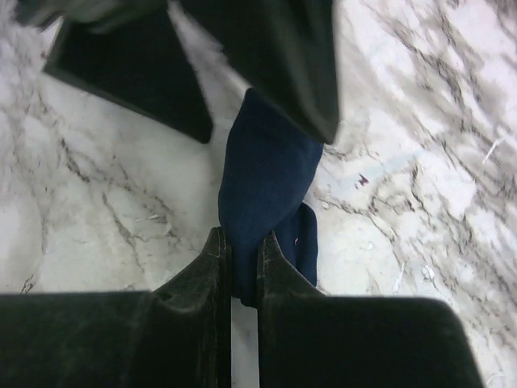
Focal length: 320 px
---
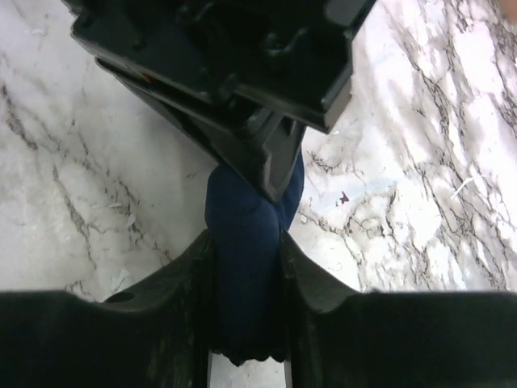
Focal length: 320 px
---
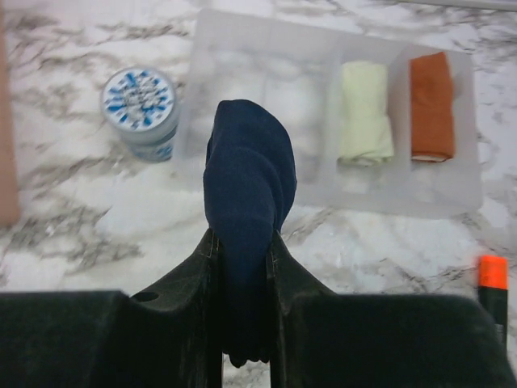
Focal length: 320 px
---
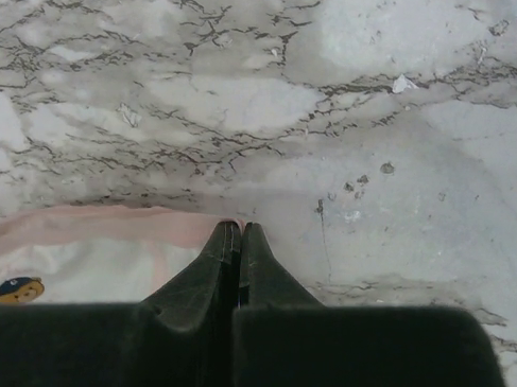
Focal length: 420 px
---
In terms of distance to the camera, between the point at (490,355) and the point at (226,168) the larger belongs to the point at (226,168).
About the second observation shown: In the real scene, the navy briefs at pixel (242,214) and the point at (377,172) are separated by 10.4 centimeters, point to point.
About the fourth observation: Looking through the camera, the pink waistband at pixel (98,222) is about 19.3 centimeters away.
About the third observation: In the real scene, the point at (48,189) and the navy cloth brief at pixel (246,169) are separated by 27.0 centimeters, point to point.
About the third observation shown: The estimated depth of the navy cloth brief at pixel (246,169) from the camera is 12.9 centimeters.
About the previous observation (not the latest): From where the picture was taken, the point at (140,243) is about 30.6 centimeters away.
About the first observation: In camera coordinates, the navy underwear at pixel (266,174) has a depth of 13.6 centimeters.
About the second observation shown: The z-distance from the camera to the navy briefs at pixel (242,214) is 12.2 centimeters.
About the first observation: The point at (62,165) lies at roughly 17.0 centimeters from the camera.
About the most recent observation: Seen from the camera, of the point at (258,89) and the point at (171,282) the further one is the point at (258,89).
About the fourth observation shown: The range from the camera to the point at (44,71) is 18.9 centimeters.
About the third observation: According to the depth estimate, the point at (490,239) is 34.9 centimeters from the camera.
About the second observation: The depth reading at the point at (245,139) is 7.2 centimeters.
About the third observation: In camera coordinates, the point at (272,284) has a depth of 8.3 centimeters.
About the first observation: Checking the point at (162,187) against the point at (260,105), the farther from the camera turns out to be the point at (162,187).
